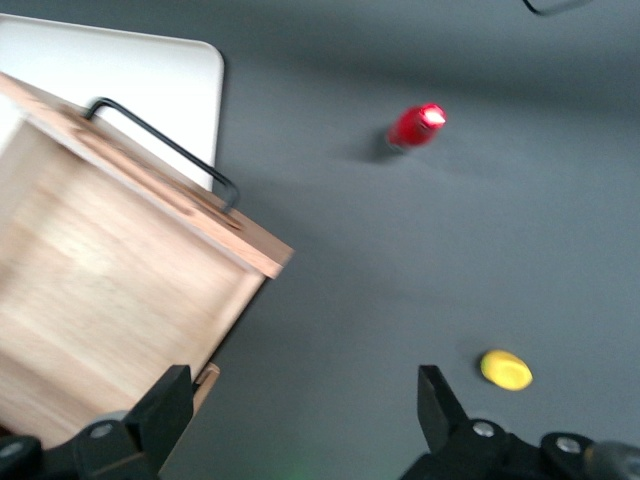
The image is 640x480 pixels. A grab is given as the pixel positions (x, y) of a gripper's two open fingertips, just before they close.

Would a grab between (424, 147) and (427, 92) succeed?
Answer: Yes

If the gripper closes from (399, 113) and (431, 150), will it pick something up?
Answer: No

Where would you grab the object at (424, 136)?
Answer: [[397, 115], [454, 128]]

